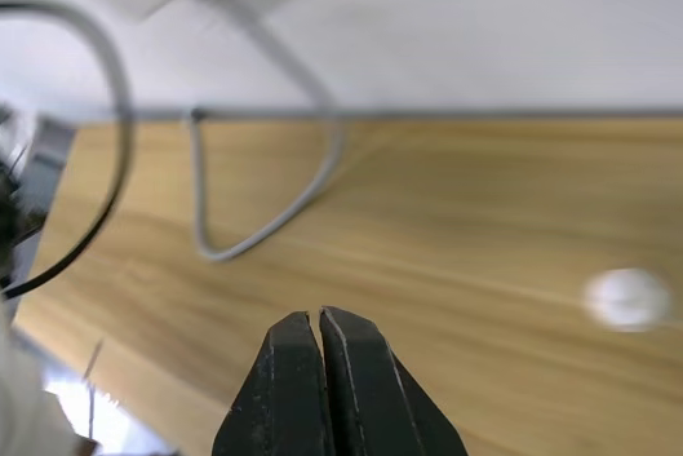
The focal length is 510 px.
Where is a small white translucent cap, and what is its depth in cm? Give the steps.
Position in the image: (629, 300)
Opposite edges: (628, 269), (628, 331)
Apparent size = 331 − 269 = 62 px
Physical size ≈ 3.0 cm
Distance from the camera = focal length × physical size / apparent size = 510 × 3.0 / 62 = 24.7 cm
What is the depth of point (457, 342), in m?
0.296
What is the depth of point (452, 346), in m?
0.297
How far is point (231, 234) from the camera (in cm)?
46.4
